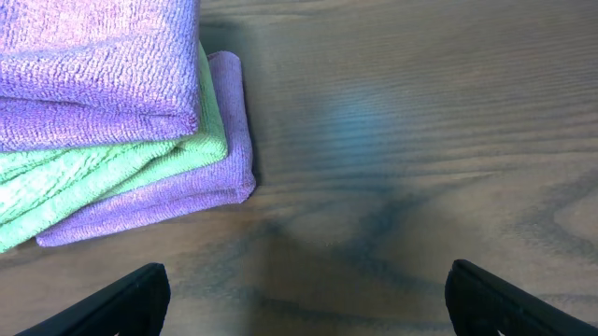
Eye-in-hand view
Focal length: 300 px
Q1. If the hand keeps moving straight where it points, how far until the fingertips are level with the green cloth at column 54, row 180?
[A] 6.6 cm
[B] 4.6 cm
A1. A

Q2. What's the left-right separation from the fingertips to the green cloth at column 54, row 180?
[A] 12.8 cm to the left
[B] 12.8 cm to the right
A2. A

